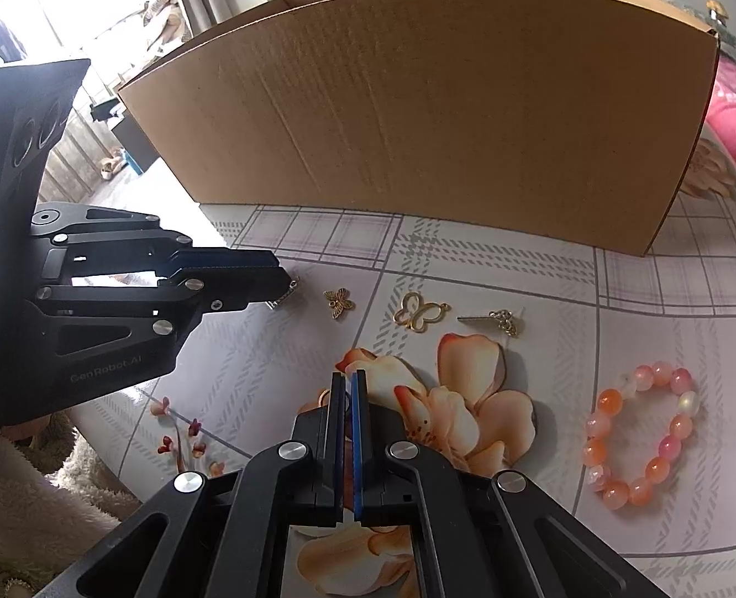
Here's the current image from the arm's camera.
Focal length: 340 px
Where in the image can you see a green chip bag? I can't see the green chip bag here.
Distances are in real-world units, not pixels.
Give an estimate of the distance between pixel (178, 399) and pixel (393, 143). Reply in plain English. The 3D distance between pixel (178, 399) and pixel (393, 143) comes to 15.8 cm.
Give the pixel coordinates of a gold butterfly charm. (340, 303)
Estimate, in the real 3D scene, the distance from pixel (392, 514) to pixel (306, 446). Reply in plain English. The 3D distance between pixel (392, 514) and pixel (306, 446) comes to 2.7 cm.
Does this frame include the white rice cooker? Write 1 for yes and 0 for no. 0
